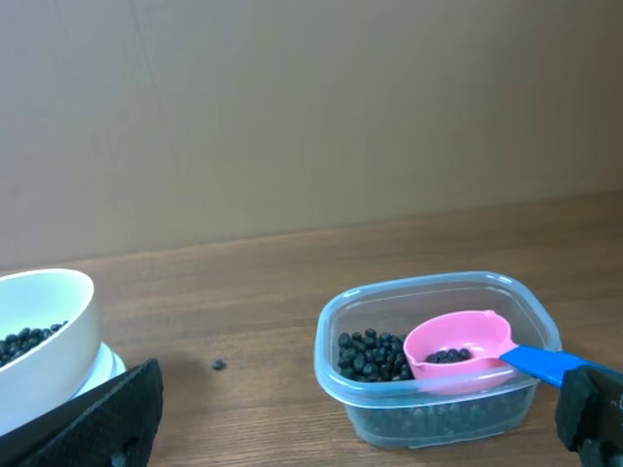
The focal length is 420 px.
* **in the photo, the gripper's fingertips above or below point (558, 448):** Above.
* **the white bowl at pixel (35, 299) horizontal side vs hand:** Left.
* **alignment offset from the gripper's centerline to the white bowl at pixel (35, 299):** Left: 29.6 cm, then down: 13.6 cm.
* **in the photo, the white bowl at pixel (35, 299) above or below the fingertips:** Above.
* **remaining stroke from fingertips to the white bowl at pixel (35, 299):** 23.8 cm.
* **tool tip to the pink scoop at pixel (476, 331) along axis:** 18.6 cm.
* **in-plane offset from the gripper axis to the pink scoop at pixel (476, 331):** Right: 8.2 cm, then down: 12.8 cm.
